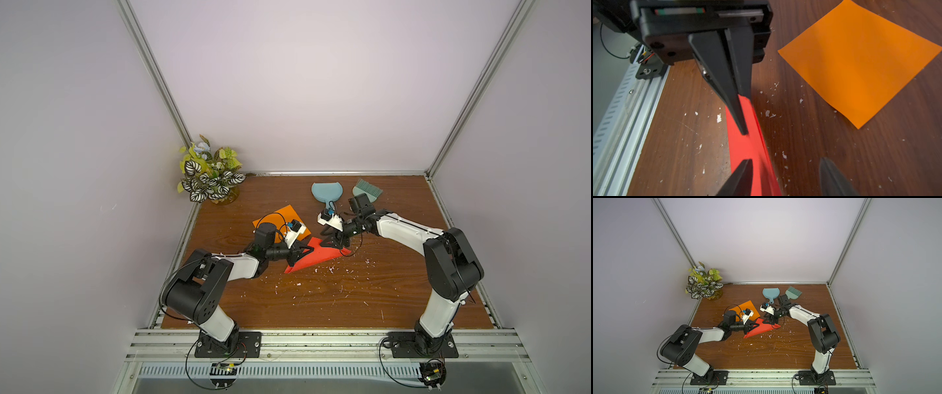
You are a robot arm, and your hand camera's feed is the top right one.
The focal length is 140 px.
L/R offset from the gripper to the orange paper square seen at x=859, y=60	Right: 5.3 inches
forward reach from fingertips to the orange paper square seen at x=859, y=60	6.8 inches
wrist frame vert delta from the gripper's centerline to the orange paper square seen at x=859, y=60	Up: 0.8 inches
